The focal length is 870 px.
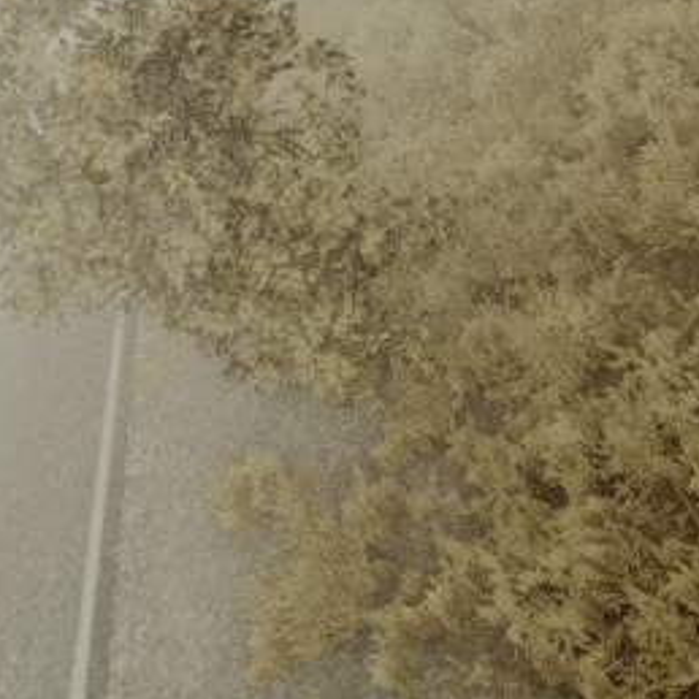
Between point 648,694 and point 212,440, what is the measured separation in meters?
4.43

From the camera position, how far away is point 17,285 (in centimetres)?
761

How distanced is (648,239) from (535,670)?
8.41 feet

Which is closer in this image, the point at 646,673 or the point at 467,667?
the point at 646,673

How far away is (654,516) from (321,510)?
2.27 m

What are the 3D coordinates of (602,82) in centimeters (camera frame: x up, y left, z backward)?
(205, -187, -673)

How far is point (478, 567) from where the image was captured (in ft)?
18.0

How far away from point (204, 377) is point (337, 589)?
371 centimetres

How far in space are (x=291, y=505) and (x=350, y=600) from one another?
0.78 metres

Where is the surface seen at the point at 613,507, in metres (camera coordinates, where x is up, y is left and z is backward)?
(-0.78, -1.35, -5.25)

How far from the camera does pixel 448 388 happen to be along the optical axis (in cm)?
630

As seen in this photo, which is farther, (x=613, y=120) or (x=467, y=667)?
(x=613, y=120)

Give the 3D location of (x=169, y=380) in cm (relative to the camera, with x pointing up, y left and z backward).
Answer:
(-31, 200, -953)

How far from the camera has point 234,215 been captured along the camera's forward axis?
5.52 m

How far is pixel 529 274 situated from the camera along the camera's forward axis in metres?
6.77

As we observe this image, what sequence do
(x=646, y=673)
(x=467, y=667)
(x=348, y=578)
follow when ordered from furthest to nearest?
(x=348, y=578), (x=467, y=667), (x=646, y=673)

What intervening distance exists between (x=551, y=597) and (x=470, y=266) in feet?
8.05

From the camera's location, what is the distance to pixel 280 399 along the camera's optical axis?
25.8ft

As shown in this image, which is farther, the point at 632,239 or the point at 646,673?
the point at 632,239

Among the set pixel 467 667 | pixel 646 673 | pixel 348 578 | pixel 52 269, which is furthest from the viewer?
pixel 52 269

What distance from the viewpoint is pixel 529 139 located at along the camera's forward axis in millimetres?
6907

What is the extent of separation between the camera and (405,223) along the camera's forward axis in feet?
20.7

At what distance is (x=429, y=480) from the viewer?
20.7 feet
